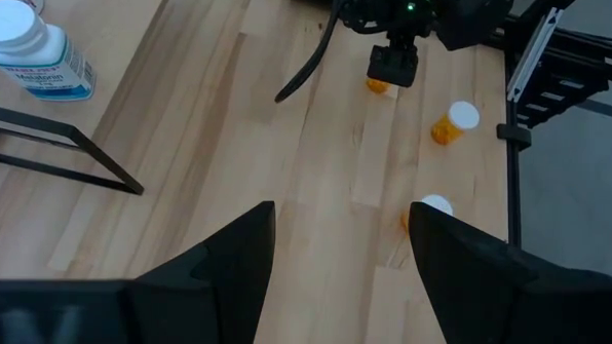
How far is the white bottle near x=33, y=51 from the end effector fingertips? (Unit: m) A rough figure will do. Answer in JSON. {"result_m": 0.29}
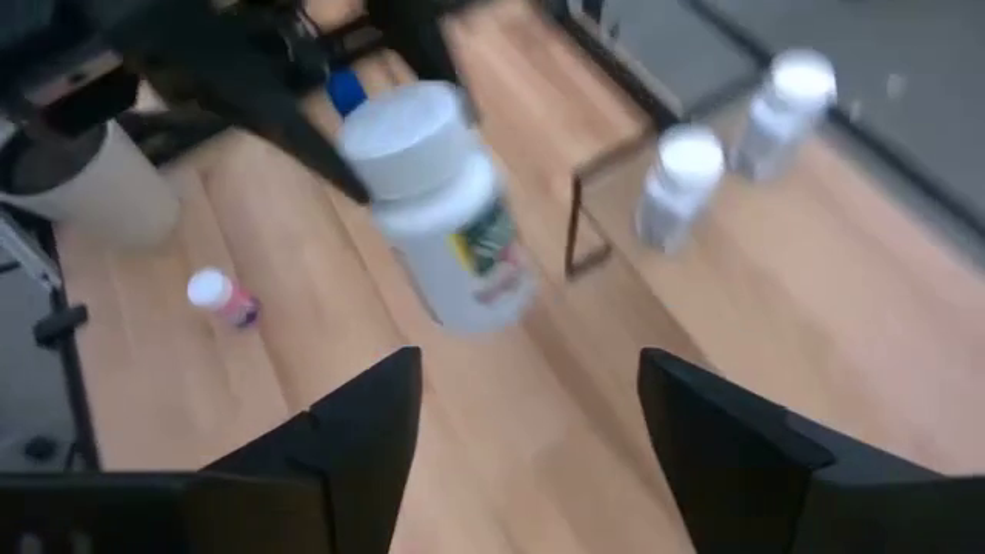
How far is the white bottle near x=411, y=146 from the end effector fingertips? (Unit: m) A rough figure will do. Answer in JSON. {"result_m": 0.08}
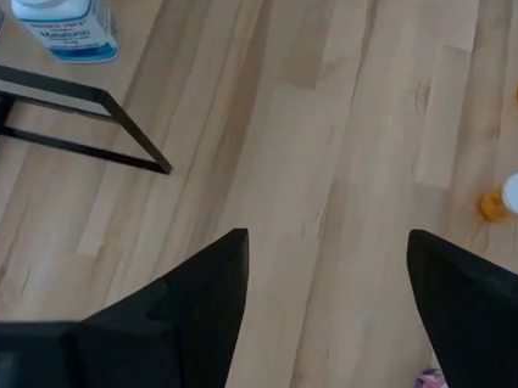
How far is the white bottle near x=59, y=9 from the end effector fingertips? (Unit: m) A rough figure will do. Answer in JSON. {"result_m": 0.26}
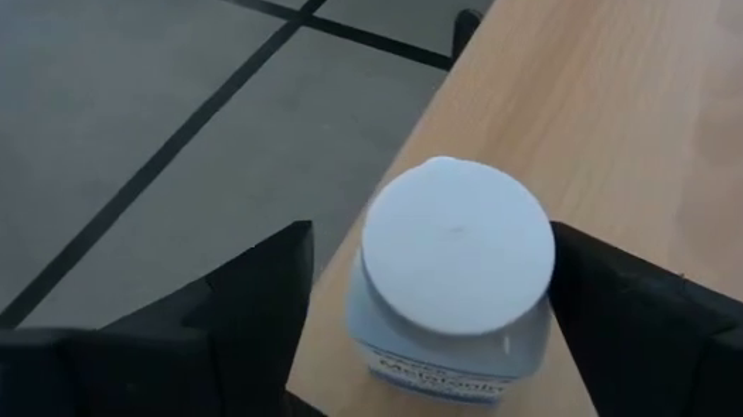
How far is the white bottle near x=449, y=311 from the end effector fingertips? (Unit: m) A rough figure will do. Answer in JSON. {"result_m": 0.03}
